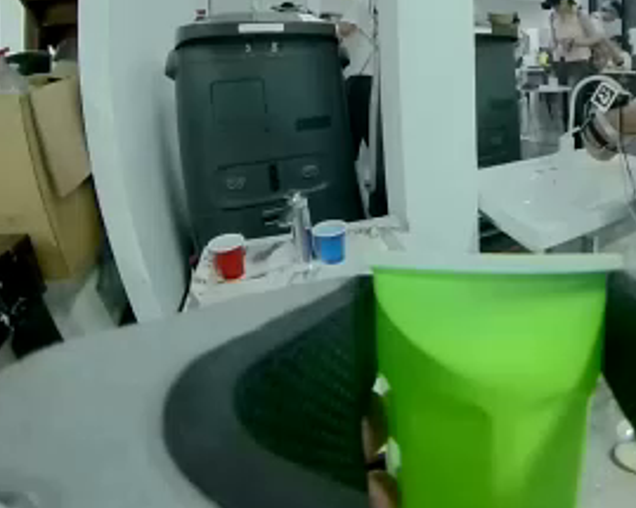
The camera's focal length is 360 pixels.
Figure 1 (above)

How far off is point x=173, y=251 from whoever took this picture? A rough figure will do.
Approximately 143cm

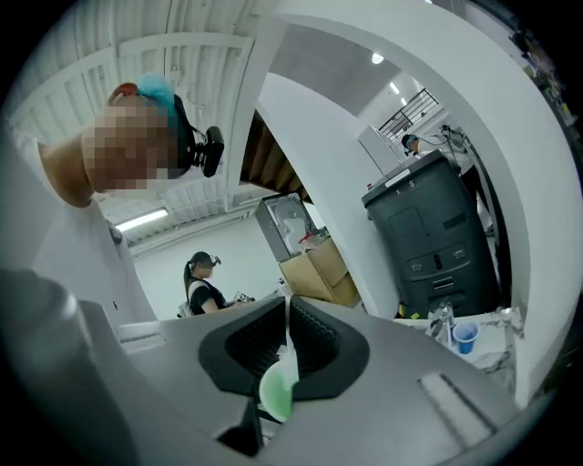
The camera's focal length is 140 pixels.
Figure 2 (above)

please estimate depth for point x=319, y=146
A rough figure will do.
Approximately 106cm

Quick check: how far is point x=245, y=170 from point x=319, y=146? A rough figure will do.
Approximately 156cm

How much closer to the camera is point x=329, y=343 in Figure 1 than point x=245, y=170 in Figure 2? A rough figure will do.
212cm

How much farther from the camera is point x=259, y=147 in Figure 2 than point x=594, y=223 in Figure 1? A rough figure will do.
105cm

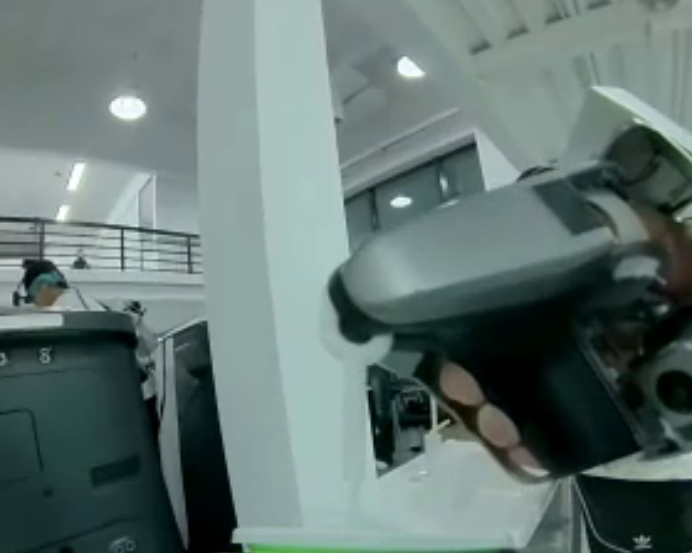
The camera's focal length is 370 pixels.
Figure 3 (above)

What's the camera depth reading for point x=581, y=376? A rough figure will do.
Approximately 12cm

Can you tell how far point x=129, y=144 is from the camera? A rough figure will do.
Approximately 517cm

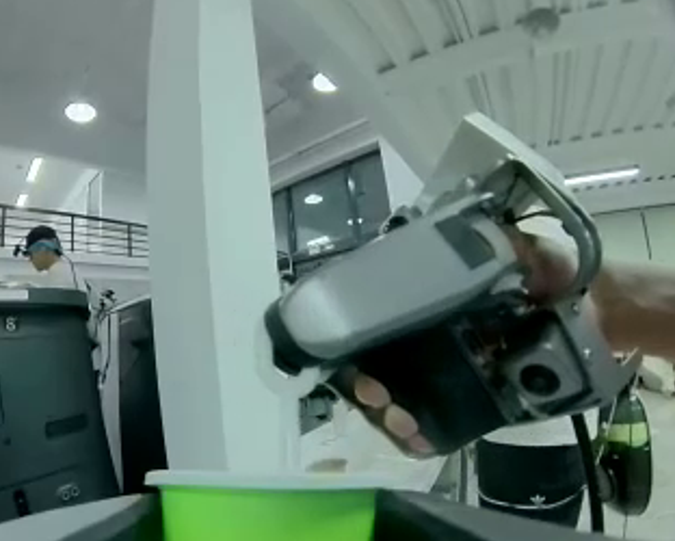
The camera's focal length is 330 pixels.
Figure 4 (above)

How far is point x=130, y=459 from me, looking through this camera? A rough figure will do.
Approximately 88cm

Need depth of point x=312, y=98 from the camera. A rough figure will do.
Approximately 504cm

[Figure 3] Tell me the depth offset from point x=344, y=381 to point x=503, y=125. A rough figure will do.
Approximately 187cm

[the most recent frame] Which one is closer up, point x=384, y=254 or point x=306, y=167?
Point x=384, y=254

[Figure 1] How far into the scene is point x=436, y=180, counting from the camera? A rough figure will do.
Approximately 89cm

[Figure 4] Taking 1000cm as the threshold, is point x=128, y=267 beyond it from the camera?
No

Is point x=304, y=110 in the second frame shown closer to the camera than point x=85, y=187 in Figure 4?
Yes

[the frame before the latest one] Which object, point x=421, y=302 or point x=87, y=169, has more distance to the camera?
Point x=87, y=169

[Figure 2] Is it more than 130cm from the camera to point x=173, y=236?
Yes

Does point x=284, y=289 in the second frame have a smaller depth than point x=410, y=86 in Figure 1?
No

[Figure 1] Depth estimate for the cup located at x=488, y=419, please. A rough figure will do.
Approximately 8cm

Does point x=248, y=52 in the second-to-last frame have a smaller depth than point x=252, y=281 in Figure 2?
Yes

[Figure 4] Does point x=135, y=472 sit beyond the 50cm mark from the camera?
Yes

